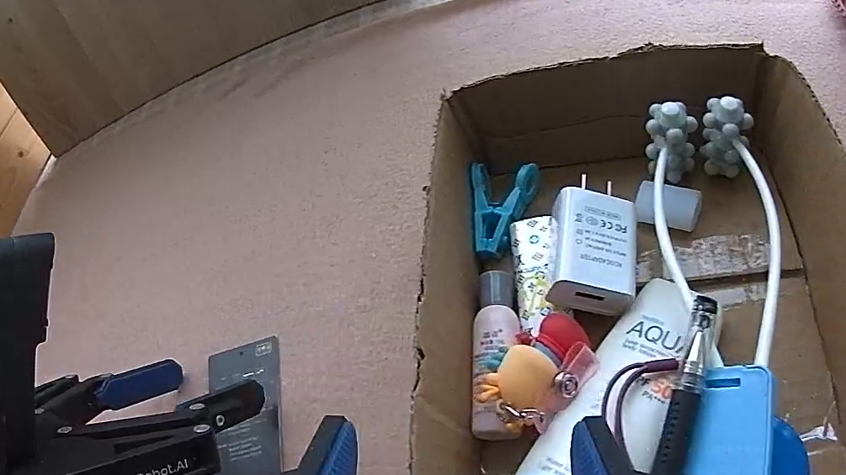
**Question:** Sweeping a ruler's edge bottom-to-top across the picture, which object does it meet first, the black card located at (250, 448) or the white charger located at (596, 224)?
**Answer:** The black card.

**Question:** Which side edge of the image does the black card located at (250, 448) fail to be nearer to than the white charger, right or left?
**Answer:** Right.

**Question:** Suppose the black card located at (250, 448) gets nudged to the right in the picture; would it end up more centred?
**Answer:** Yes.

**Question:** Which side edge of the image is the white charger close to, left or right?
**Answer:** Right.

**Question:** If you convert top-origin pixel y to y-up coordinates using y' = height - y, which has the smaller y', the black card located at (250, 448) or the white charger?
**Answer:** The black card.

